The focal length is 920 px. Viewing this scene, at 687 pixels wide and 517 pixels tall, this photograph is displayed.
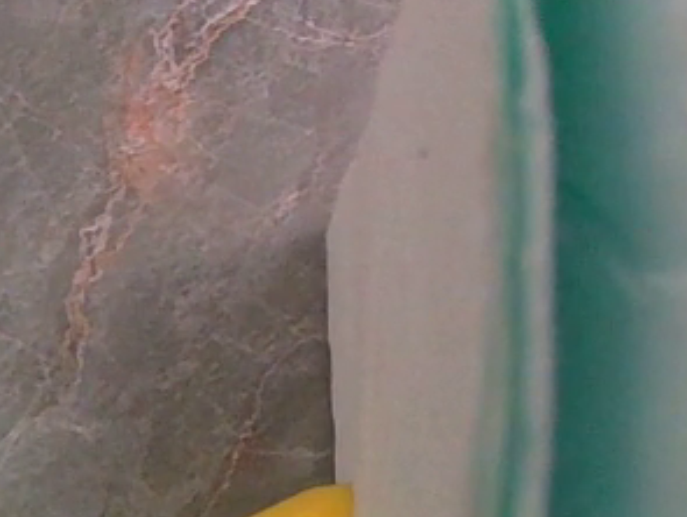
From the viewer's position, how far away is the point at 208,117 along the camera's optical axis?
0.125m

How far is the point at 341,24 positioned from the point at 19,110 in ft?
0.149

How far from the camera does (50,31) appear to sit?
123mm

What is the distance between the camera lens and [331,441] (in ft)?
0.408

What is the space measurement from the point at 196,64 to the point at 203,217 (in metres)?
0.021

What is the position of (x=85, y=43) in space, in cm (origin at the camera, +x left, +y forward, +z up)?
(3.5, 12.3, 2.9)

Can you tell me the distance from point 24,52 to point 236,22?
2.9 centimetres

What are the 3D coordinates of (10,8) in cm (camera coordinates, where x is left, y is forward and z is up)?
(4.5, 12.2, 3.4)

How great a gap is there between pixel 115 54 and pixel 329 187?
3.4 centimetres

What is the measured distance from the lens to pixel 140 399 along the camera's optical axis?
121 mm

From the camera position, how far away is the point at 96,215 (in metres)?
0.122

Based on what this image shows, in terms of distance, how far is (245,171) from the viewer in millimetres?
125

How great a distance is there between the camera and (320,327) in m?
0.126

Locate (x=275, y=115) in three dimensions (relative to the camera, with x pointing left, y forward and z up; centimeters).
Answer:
(0.9, 12.7, 2.0)

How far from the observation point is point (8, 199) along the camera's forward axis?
0.394ft

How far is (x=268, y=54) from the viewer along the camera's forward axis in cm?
12.7
